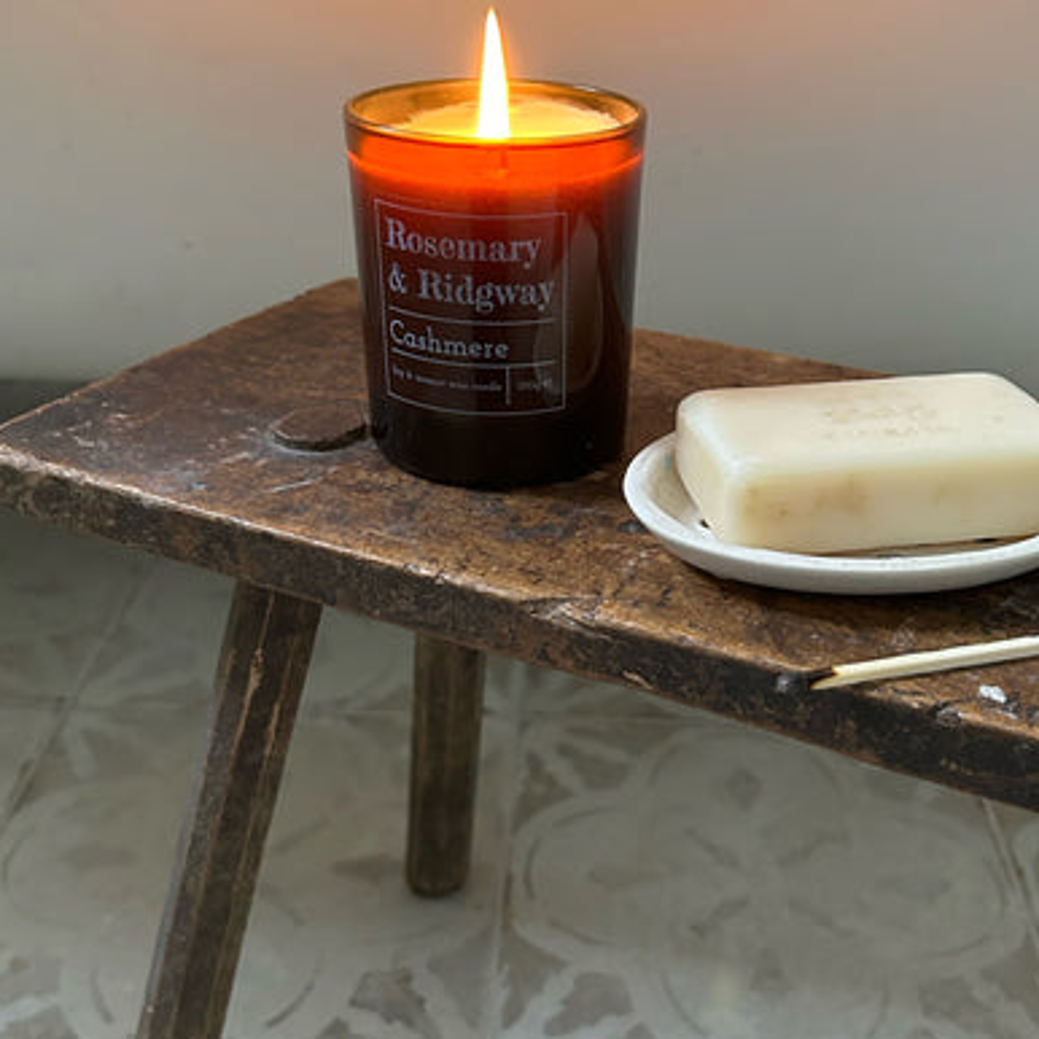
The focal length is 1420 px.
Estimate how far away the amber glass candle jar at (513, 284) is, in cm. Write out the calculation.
Edges: (513, 82), (513, 489)
Actual size ≈ 11.3 cm
Size in the image = 489 - 82 = 407 px
Distance from the camera = focal length * actual size / size in the image = 1420 * 11.3 / 407 = 39.4 cm
